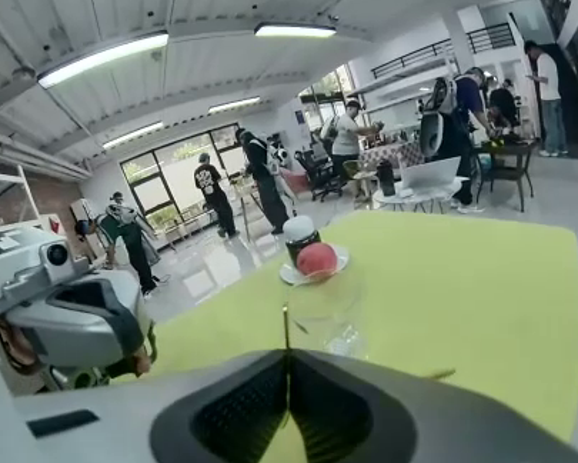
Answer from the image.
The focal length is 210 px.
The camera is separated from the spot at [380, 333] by 0.25m.
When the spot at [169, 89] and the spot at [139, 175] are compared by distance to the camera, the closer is the spot at [169, 89].
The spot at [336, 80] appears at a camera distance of 4.36m.
